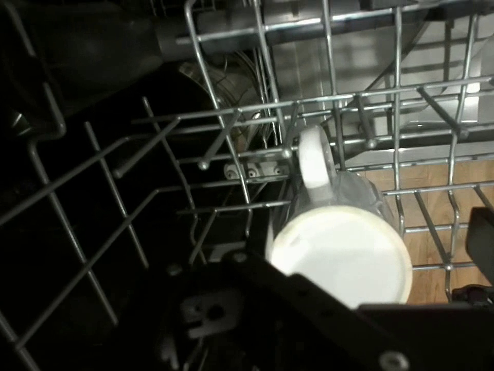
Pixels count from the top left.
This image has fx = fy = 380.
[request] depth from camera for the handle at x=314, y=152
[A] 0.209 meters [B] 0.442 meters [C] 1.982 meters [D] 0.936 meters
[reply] [A]
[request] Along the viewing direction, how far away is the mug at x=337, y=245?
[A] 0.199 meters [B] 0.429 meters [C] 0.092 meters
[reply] [A]
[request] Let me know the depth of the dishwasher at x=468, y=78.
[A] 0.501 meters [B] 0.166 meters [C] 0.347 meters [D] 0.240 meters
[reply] [D]
